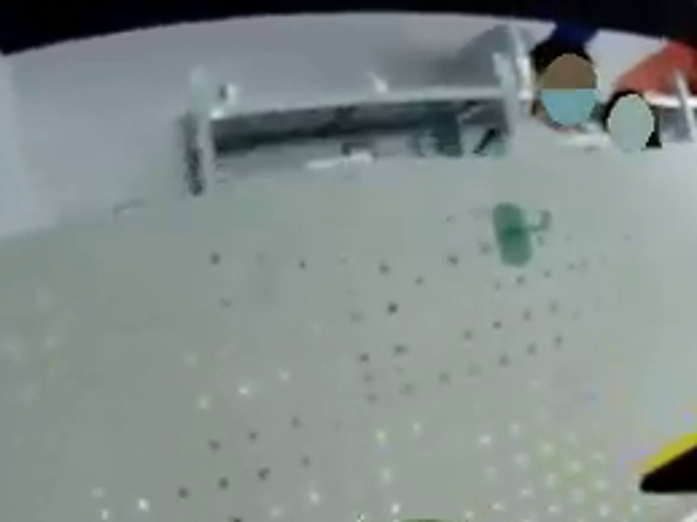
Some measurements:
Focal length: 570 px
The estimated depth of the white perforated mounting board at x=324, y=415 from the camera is 13.4 inches.
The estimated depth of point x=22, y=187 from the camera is 94.1 inches.
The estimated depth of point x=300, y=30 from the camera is 116.7 inches.
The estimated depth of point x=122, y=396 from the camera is 11.9 inches.
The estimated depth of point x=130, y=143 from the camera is 104.2 inches.
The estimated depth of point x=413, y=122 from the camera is 116.1 inches.
